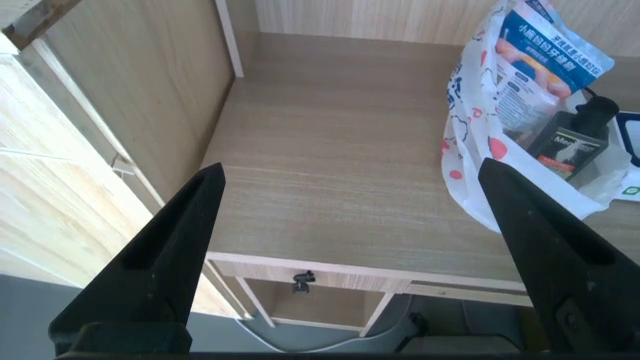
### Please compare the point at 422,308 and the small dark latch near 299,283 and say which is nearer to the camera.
the small dark latch near 299,283

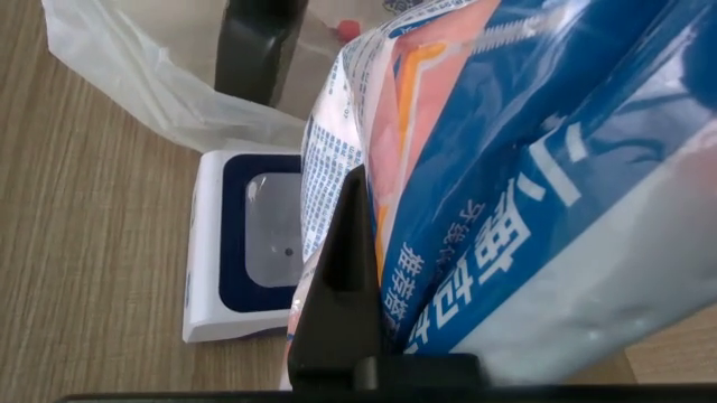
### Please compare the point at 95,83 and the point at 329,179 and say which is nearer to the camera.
the point at 329,179

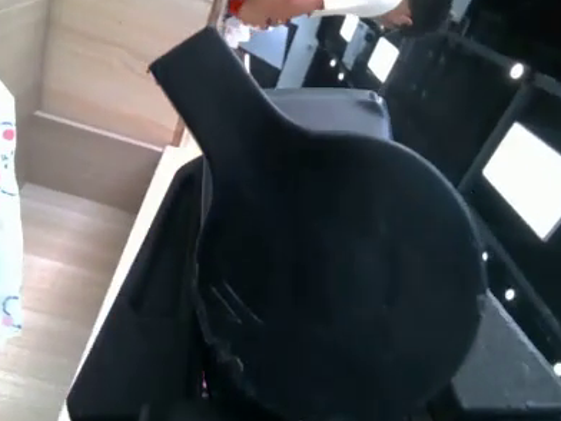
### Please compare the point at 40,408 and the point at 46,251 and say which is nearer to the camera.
the point at 40,408

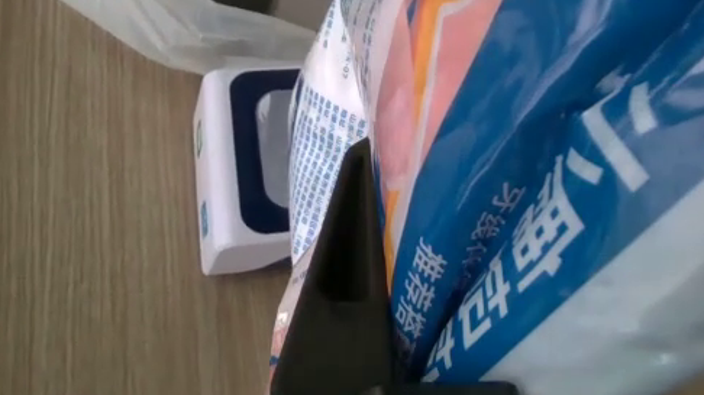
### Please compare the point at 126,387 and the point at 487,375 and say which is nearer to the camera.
the point at 487,375

